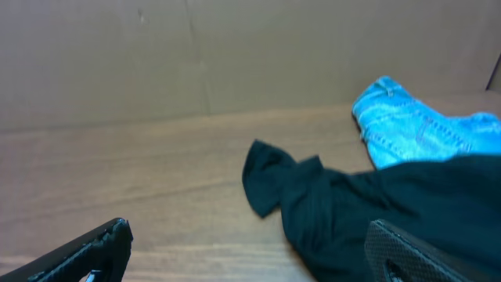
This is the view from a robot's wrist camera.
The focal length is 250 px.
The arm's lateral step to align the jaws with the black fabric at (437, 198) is 23 centimeters right.
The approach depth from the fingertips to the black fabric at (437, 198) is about 18 centimeters.
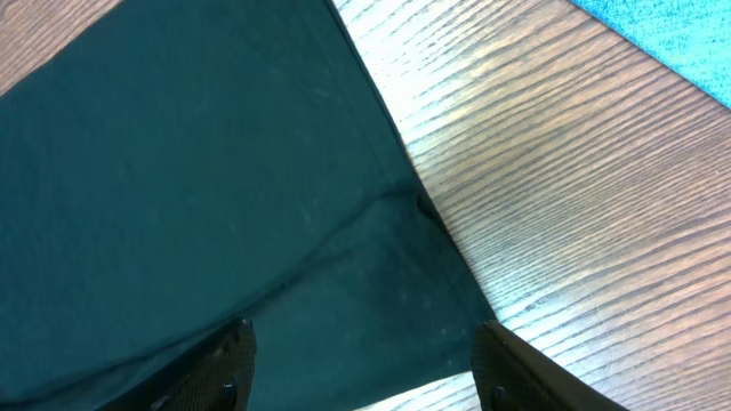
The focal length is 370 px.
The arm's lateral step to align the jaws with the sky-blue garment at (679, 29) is 18 centimeters right.
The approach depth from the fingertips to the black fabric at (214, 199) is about 18 centimeters.
